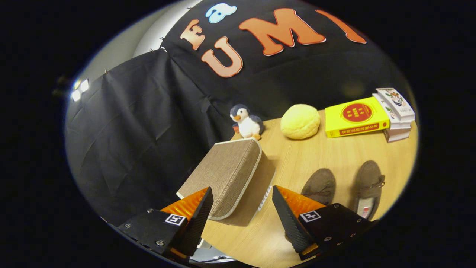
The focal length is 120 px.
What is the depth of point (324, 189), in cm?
19.8
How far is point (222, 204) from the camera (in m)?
0.22
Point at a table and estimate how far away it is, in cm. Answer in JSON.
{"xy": [297, 156], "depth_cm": 40.6}
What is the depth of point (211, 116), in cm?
101.1
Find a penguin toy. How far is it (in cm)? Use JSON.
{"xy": [246, 121], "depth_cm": 60.3}
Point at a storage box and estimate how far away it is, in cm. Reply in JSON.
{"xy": [223, 175], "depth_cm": 27.5}
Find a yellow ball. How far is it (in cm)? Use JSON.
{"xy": [300, 121], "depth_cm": 40.2}
